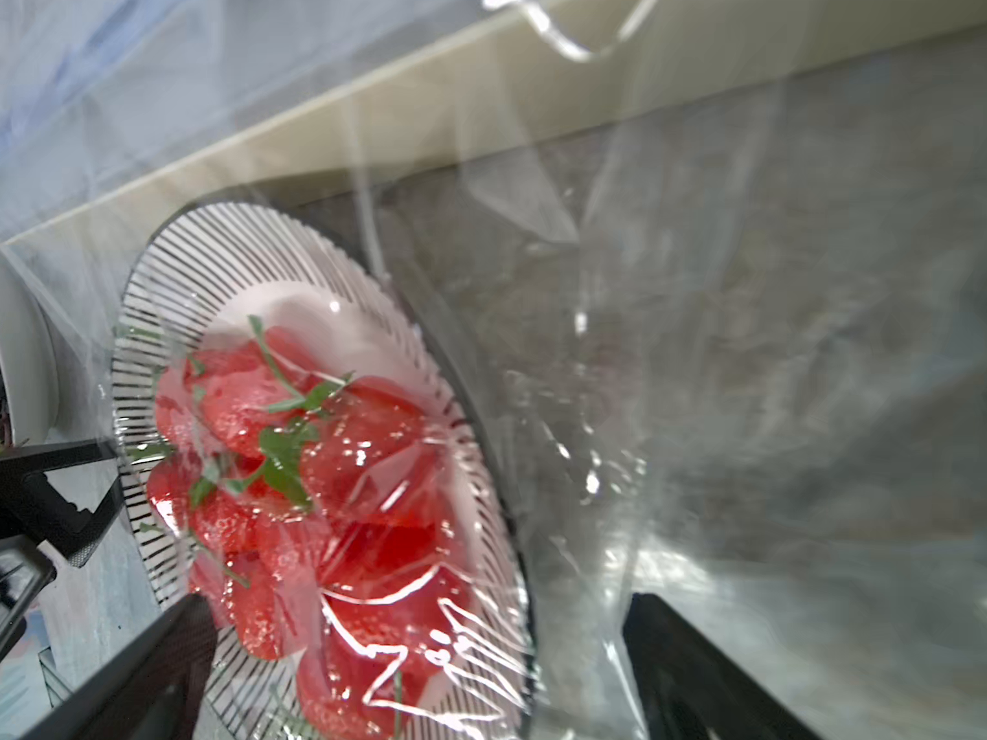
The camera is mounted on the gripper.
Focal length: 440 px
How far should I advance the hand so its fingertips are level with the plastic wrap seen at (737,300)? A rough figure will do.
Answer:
Looks like 3 cm.
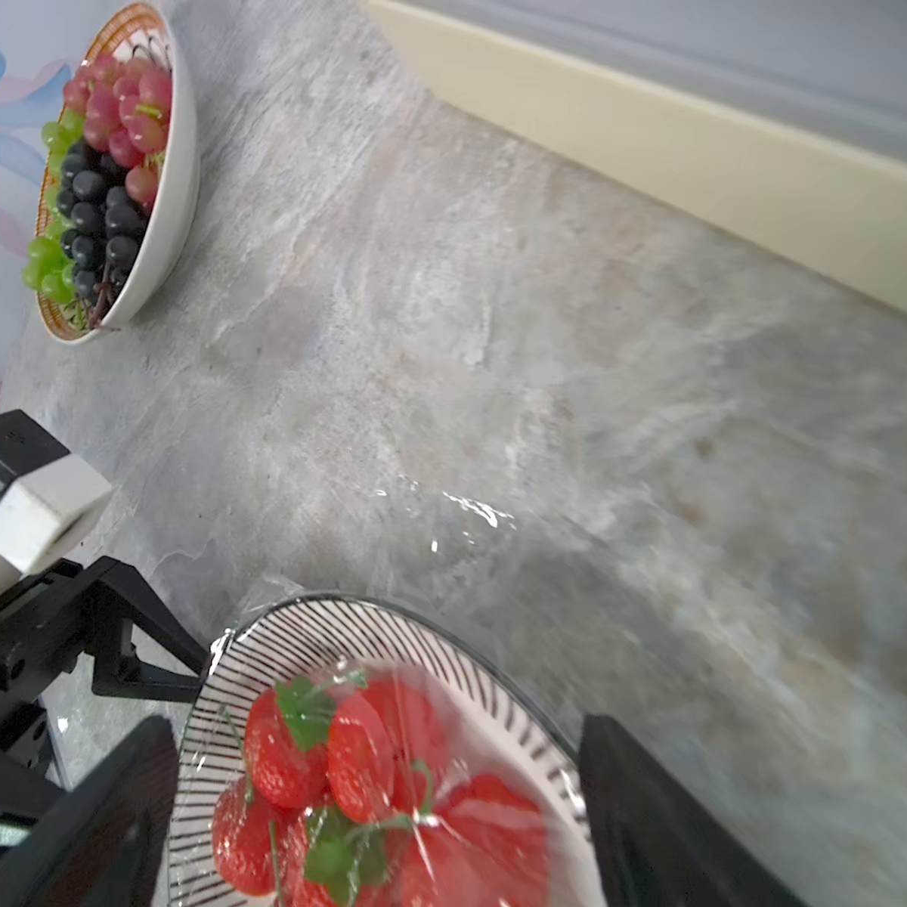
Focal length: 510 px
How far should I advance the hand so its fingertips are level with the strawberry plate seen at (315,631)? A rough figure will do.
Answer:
Looks like 7 cm.
